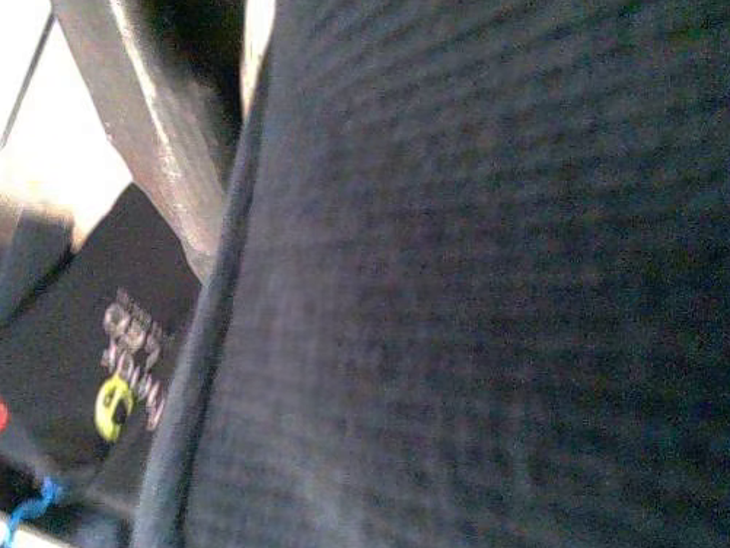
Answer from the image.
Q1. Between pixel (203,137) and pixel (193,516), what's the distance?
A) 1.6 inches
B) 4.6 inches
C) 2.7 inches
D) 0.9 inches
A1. A) 1.6 inches

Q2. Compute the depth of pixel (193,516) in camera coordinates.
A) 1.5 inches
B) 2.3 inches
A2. B) 2.3 inches

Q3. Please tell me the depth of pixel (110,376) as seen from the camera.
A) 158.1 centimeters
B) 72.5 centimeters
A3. B) 72.5 centimeters

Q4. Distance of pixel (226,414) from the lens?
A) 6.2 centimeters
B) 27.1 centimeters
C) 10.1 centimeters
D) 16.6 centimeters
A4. A) 6.2 centimeters

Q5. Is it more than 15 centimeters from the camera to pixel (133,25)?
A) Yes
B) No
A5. B) No

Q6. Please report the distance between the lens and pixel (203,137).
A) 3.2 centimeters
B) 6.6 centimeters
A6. B) 6.6 centimeters

